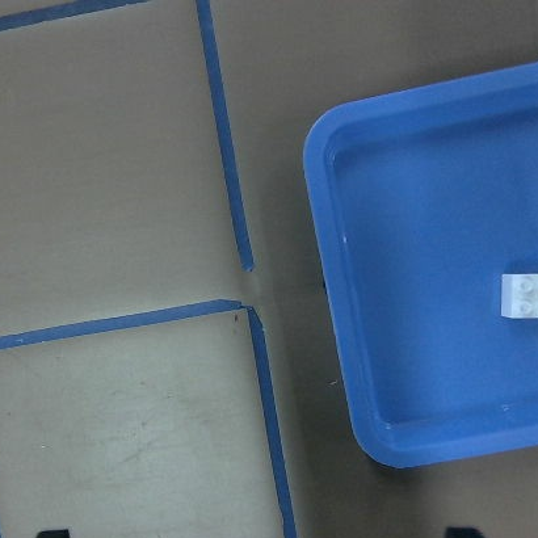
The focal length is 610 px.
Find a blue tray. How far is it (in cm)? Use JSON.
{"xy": [453, 184], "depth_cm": 45.5}
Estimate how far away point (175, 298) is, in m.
0.476
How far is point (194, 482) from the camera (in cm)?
48.9
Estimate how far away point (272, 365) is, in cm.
47.6
